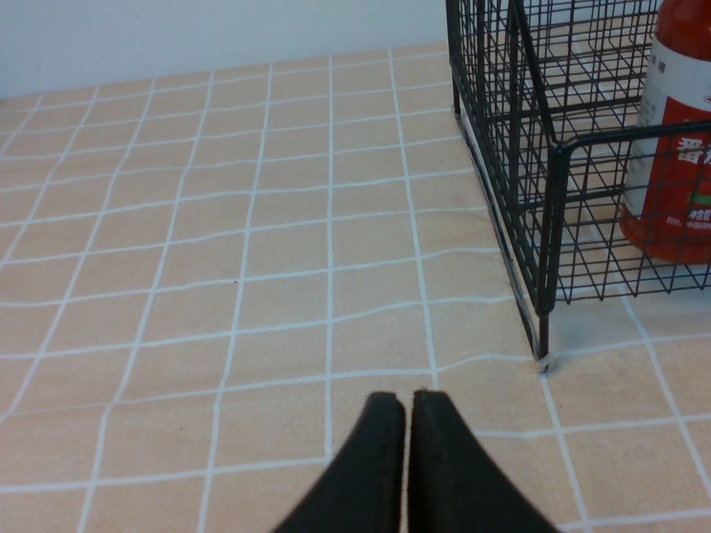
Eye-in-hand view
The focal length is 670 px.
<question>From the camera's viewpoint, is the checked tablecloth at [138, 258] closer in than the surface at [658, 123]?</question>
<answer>Nope.</answer>
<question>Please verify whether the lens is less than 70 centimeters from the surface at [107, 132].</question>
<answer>Yep.</answer>
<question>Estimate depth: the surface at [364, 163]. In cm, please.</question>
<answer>43.2 centimeters.</answer>
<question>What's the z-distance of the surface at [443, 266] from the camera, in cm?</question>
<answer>34.7 centimeters.</answer>
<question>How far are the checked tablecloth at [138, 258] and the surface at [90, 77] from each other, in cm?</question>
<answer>25.3 centimeters.</answer>
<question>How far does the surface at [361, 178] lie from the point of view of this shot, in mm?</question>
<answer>419 millimeters.</answer>
